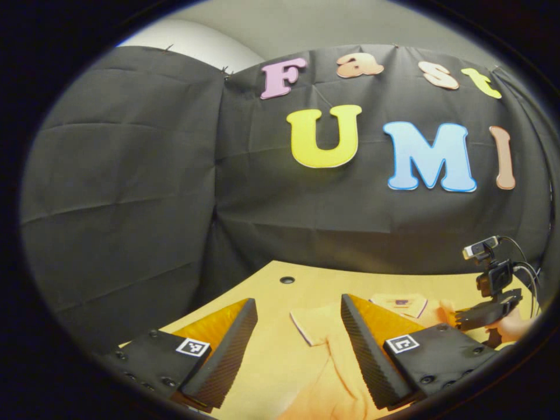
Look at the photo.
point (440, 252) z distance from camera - 20 inches.
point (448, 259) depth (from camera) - 20 inches.
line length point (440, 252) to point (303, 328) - 24 inches.
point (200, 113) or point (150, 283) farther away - Point (200, 113).
